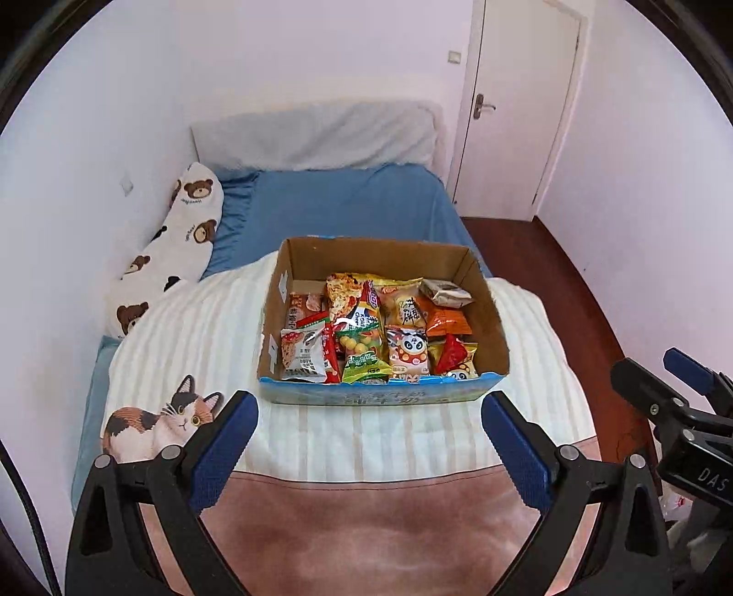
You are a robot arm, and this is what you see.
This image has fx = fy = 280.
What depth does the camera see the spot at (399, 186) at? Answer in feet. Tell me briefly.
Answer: It's about 4 ft away.
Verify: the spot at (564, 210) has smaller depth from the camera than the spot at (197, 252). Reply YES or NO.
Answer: NO
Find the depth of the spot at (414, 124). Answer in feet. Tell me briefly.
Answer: I'd say 4 ft.
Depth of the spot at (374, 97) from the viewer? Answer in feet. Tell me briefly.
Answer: Looks like 4 ft.
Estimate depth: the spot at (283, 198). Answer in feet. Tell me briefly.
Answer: It's about 4 ft away.
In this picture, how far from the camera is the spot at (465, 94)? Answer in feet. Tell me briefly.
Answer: Depth: 4 ft.
